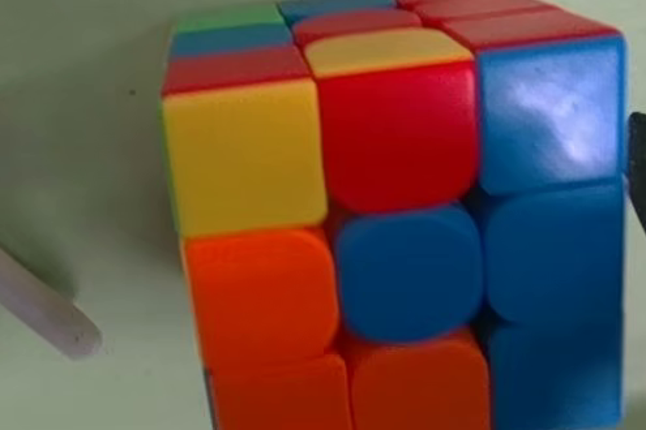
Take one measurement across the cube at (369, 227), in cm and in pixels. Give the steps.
Real size ≈ 5.5 cm
Edge pixels: (181, 250), (623, 197)
Size in pixels = sqrt((623 - 181)^2 + (250 - 197)^2) = 445 px
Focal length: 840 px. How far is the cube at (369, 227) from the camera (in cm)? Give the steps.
Distance = focal length * real size / size in pixels = 840 * 5.5 / 445 = 10.4 cm
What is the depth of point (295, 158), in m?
0.099
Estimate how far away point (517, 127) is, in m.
0.099
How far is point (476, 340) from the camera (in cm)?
11.0
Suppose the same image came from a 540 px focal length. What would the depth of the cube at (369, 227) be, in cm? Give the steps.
Distance = focal length * real size / size in pixels = 540 * 5.5 / 445 = 6.7 cm
